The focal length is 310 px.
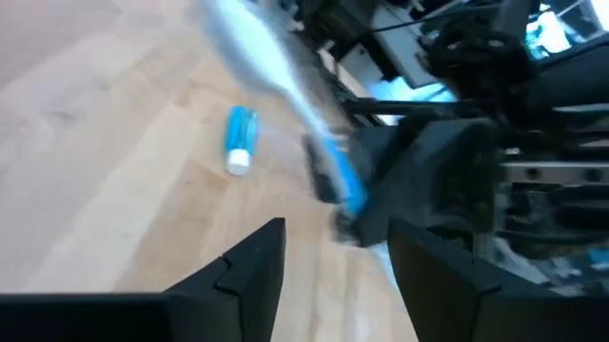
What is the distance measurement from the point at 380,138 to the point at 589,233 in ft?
0.343

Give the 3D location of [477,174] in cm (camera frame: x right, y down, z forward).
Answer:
(8.0, 0.0, 14.5)

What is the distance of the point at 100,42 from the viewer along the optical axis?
300mm

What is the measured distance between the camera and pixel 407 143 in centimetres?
16.6

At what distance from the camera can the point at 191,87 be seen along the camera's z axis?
14.01 inches

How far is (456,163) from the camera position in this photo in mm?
143

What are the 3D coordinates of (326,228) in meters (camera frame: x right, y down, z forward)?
(0.026, 0.072, 0.404)

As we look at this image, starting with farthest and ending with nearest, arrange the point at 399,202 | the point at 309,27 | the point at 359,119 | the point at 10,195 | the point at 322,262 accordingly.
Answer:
1. the point at 359,119
2. the point at 309,27
3. the point at 322,262
4. the point at 10,195
5. the point at 399,202

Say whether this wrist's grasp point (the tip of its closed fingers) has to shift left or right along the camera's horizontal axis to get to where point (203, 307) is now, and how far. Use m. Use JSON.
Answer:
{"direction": "left", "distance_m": 0.025}

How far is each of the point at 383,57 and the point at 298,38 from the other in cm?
39.4

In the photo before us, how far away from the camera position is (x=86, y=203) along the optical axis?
0.751ft

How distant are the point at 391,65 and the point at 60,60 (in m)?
0.765

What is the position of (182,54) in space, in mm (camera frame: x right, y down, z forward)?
(-150, -144, 369)

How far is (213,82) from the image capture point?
0.385m

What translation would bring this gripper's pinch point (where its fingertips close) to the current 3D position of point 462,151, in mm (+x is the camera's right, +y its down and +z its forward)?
(62, -29, 33)

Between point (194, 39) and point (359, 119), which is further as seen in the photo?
point (359, 119)

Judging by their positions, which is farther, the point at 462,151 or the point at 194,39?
the point at 194,39

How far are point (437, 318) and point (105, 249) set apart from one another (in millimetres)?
235

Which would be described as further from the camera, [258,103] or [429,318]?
[258,103]

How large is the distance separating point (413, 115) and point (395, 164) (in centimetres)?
6.6

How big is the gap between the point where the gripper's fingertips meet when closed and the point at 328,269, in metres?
0.280

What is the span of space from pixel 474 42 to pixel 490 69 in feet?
0.082

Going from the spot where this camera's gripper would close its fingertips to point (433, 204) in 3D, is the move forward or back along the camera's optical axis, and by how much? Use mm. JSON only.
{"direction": "forward", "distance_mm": 27}

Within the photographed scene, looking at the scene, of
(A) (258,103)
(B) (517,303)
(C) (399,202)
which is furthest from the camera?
(A) (258,103)

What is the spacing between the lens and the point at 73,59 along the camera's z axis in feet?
0.896

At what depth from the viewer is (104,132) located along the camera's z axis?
0.263 m

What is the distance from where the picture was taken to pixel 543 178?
0.140 m
